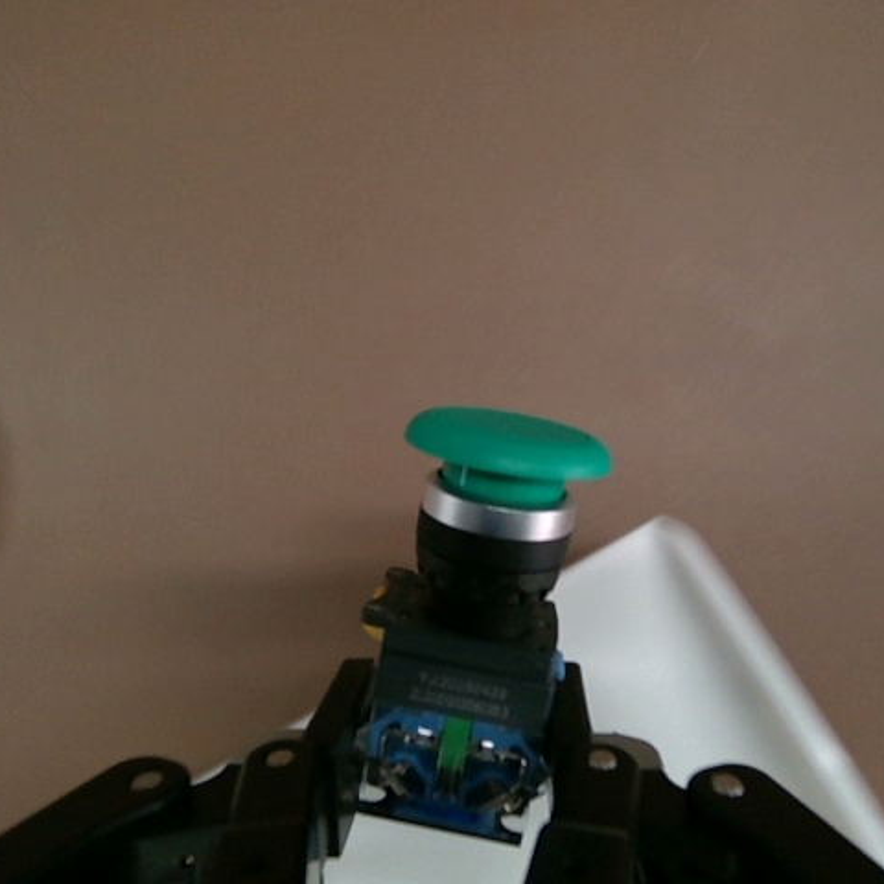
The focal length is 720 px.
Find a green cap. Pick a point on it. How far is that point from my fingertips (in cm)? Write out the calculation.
Where the fingertips would meet: pixel (464, 704), depth ≈ 16.4 cm
Green cap: pixel (509, 450), depth ≈ 12.9 cm
Ahead = object depth - fingertip depth = 12.9 - 16.4 = -3.5 cm
Right of the fingertips ≈ 1.0 cm
Down from the fingertips ≈ -5.9 cm
Total distance = sqrt(ahead^2 + right^2 + down^2) = sqrt((-3.5)^2 + 1.0^2 + (-5.9)^2) = 6.9 cm
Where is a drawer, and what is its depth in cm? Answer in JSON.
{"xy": [689, 645], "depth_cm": 31.6}
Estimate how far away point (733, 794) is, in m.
0.105
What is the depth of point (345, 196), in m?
0.331
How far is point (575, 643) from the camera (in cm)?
32.0
